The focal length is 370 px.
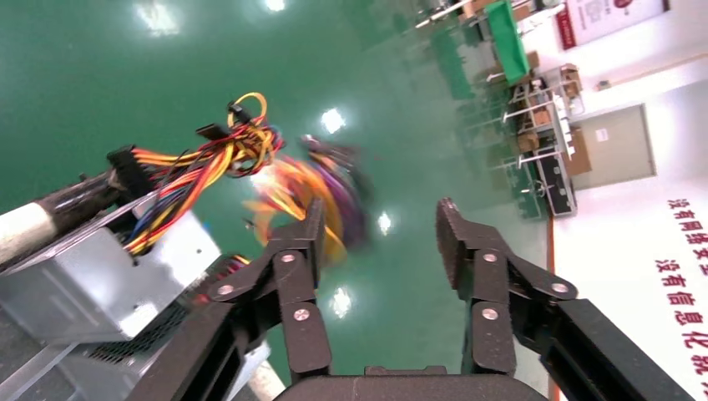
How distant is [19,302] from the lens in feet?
0.78

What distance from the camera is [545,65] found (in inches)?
207.27

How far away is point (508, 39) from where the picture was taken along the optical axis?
13.893 ft

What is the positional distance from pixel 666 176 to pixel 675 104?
1.01 metres

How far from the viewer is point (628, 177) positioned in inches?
209.69

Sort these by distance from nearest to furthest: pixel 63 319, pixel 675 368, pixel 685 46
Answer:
pixel 63 319, pixel 675 368, pixel 685 46

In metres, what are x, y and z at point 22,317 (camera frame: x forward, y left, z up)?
(0.252, 0.234, -0.079)

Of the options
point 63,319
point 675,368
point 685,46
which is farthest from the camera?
point 685,46

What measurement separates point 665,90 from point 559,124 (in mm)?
1510

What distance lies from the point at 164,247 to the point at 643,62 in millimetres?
6340

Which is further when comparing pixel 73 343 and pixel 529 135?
pixel 529 135

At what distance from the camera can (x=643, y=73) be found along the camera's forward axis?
4.86m

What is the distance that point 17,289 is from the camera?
8.90 inches

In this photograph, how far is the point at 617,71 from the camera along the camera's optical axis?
4.97 m

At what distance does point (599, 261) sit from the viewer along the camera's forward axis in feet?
15.43

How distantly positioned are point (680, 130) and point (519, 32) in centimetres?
256.9

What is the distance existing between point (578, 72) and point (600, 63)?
29.2 centimetres

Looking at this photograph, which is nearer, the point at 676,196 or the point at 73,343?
the point at 73,343

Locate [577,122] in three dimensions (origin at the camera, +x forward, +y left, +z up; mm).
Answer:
(5281, -3228, 1201)

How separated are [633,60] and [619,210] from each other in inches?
80.26

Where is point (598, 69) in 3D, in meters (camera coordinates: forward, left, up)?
(5.040, -3.379, 1.884)

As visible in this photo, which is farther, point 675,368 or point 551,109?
point 551,109

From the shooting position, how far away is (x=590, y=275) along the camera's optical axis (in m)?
4.64
